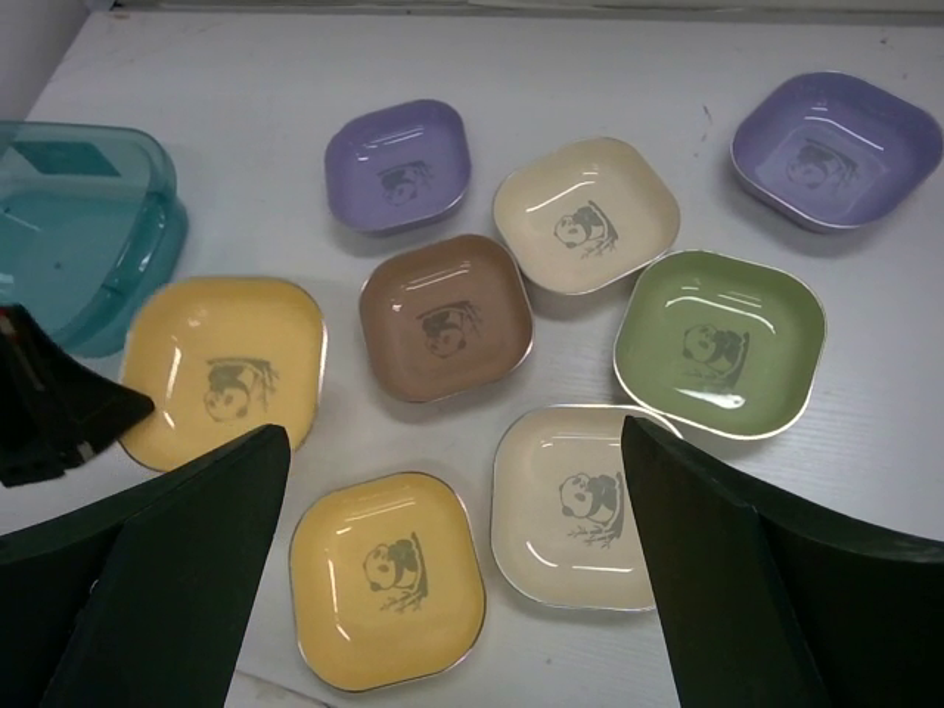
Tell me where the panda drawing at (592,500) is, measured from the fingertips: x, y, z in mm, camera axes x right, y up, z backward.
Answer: (95, -90, -297)
